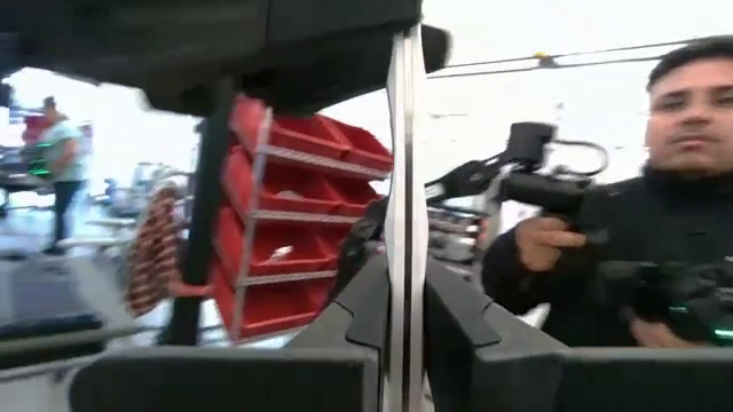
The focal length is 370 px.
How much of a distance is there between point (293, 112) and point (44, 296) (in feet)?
3.104

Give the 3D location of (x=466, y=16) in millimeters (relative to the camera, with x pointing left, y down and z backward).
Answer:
(-900, -1792, -3412)

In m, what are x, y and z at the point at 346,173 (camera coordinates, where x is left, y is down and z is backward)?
(0.060, -0.095, -0.967)

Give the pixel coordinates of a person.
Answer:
[641, 229]

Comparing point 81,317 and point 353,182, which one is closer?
point 81,317

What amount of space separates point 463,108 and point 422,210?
3.552 m

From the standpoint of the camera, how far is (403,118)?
0.297ft

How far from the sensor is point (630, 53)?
2.965 metres

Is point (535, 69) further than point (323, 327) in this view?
Yes

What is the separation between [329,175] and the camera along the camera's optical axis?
0.952 m

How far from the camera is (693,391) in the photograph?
35 millimetres

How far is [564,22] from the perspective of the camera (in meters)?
3.140

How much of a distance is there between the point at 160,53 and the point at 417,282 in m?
0.088

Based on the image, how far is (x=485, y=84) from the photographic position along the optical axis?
3375 mm

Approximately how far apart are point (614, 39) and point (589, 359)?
3.840 metres

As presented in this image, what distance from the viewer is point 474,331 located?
6.5 centimetres

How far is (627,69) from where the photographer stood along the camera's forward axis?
298.3cm

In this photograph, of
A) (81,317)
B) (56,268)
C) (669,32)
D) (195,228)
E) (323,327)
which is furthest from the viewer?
(669,32)
